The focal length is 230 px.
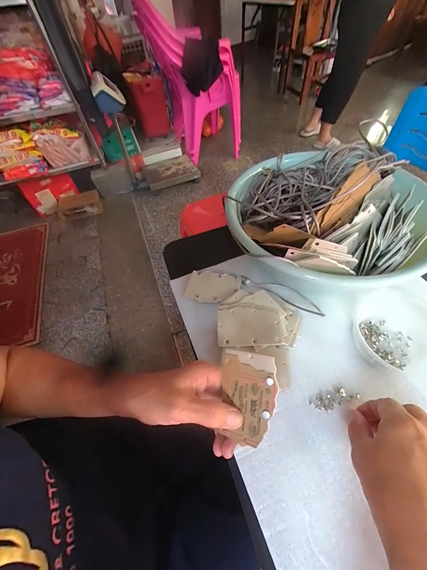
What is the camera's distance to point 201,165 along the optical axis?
208.3 cm

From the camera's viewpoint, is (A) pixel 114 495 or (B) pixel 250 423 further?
(A) pixel 114 495

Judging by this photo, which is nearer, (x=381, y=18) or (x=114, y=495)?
(x=114, y=495)

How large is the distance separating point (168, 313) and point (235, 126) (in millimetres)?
1697

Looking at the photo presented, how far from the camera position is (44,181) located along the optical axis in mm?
1630

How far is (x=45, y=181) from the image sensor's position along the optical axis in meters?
1.628

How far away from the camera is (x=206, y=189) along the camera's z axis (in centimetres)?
199.5

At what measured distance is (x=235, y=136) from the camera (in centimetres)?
195.1

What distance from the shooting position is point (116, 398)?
241 millimetres

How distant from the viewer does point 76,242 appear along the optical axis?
64.29 inches

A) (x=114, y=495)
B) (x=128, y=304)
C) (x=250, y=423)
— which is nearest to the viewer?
(x=250, y=423)

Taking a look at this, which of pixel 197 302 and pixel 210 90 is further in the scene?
pixel 210 90

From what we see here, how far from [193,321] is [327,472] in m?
0.234

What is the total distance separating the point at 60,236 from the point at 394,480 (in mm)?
2000

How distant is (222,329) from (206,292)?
76 millimetres

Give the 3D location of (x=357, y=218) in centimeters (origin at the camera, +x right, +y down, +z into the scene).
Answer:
(20.2, -9.3, 32.6)

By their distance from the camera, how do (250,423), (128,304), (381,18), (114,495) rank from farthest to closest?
(381,18)
(128,304)
(114,495)
(250,423)

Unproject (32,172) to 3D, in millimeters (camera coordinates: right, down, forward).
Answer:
(-1198, -745, 1538)

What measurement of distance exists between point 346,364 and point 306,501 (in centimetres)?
15.6

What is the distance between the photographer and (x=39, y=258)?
5.292 feet

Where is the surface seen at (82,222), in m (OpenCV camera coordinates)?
(-0.986, -0.468, 1.743)

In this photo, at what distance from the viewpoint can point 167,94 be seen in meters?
1.890

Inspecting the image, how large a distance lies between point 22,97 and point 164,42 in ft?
2.978
